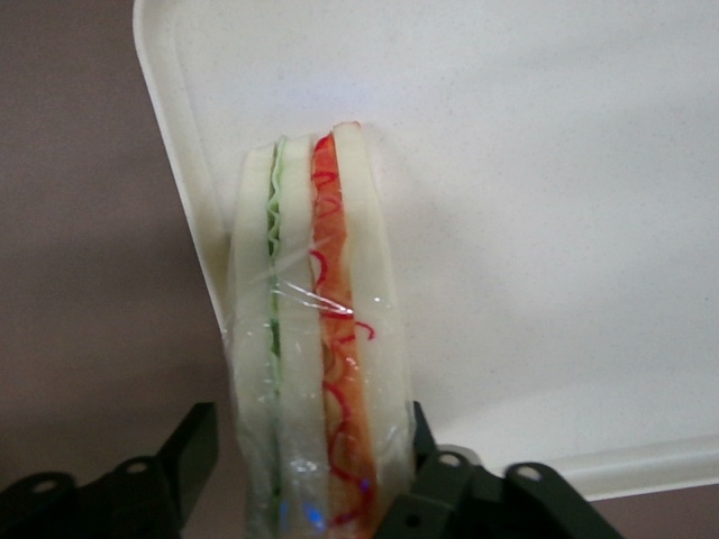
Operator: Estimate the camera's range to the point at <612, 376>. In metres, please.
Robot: 0.208 metres from the camera.
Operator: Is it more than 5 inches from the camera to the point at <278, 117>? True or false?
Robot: True.
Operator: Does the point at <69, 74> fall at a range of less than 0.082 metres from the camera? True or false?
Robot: False.
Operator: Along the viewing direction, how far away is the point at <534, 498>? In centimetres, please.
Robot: 9.7 centimetres, roughly.
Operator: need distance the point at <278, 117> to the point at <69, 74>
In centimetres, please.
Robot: Approximately 8.5 centimetres.
